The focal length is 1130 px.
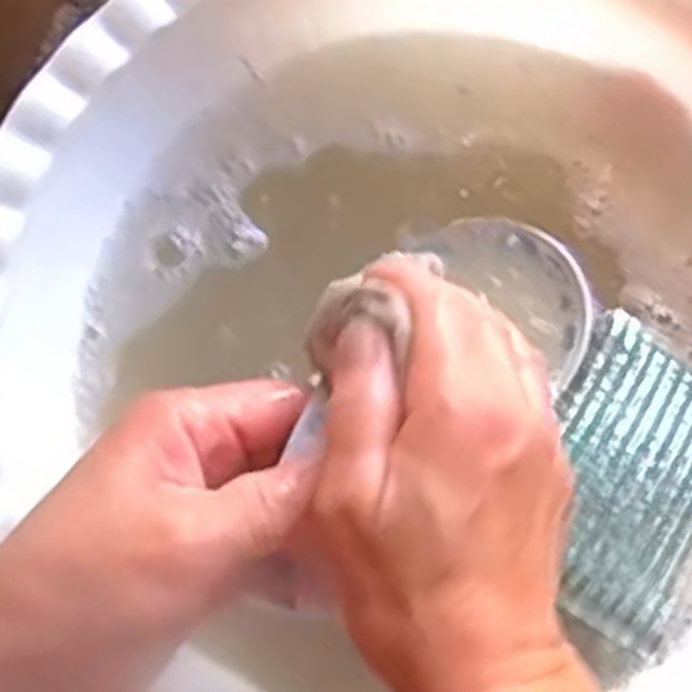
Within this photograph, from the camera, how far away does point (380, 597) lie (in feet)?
1.015

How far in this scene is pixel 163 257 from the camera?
1.698 ft

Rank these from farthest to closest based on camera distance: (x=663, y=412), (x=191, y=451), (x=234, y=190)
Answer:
(x=234, y=190), (x=663, y=412), (x=191, y=451)

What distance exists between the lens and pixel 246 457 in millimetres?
353

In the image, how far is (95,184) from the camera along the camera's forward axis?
0.513m

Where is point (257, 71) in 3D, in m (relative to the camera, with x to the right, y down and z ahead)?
(-0.041, -0.129, 0.533)

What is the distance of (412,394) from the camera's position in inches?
12.61

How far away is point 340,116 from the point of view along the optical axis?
1.734 ft

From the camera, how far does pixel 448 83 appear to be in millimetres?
537

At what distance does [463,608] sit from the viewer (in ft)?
1.001

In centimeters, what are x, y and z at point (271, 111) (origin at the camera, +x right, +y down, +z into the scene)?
(-3.4, -11.0, 53.1)

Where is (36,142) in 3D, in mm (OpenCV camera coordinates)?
(-124, -83, 472)

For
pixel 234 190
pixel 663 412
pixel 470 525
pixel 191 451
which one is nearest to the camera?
pixel 470 525

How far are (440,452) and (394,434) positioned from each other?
0.016 metres

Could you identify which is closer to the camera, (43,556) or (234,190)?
(43,556)

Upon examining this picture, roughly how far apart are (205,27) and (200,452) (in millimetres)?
235

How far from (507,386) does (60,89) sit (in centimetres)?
25.1

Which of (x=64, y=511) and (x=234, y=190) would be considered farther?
(x=234, y=190)

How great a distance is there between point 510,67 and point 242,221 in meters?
0.149

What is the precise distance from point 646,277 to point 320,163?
15.8 cm

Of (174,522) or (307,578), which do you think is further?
(307,578)

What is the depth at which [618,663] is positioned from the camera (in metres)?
0.452

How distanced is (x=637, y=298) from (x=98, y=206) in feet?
0.803
